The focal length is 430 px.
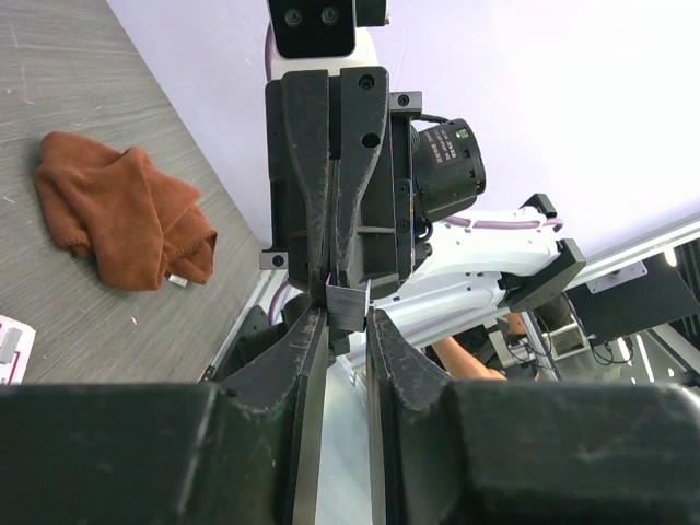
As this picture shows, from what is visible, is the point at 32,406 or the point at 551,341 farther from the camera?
the point at 551,341

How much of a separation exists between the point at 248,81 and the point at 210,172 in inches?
6.20

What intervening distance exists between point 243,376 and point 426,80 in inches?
26.85

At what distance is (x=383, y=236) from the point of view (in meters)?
0.204

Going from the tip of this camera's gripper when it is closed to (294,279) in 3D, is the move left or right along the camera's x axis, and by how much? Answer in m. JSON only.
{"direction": "left", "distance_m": 0.024}

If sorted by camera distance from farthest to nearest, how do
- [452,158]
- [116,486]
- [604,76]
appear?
[604,76], [452,158], [116,486]

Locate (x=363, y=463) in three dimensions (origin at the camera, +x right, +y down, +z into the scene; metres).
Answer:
(0.024, 0.350, 0.751)

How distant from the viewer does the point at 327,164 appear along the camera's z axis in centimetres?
17.4

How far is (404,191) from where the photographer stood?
211 millimetres

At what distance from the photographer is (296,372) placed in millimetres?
87

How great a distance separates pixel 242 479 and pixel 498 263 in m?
0.415

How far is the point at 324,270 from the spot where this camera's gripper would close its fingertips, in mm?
20

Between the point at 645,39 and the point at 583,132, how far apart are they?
14.8 centimetres

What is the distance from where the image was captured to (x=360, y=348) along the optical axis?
0.877 meters

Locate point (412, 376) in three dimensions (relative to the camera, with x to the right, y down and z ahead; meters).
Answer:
(0.012, 0.022, 0.085)

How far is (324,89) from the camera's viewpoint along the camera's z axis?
0.195 m

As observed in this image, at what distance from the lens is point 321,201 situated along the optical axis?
0.515 ft

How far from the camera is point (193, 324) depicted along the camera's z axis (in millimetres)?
493

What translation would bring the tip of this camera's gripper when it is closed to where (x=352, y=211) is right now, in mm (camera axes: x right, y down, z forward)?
(3, -36, 5)

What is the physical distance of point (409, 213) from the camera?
211 mm

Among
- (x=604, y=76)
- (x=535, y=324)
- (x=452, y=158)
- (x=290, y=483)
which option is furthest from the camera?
(x=535, y=324)

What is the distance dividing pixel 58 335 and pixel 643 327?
1.016 metres

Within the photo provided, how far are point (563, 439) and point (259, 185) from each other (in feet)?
2.475

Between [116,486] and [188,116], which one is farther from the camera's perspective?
[188,116]

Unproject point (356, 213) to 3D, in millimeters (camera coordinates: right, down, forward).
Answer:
(2, -18, 155)

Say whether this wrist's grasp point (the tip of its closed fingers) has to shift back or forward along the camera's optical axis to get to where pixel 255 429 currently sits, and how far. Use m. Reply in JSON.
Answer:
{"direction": "back", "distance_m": 0.104}

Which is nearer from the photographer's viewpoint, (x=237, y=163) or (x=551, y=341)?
(x=237, y=163)
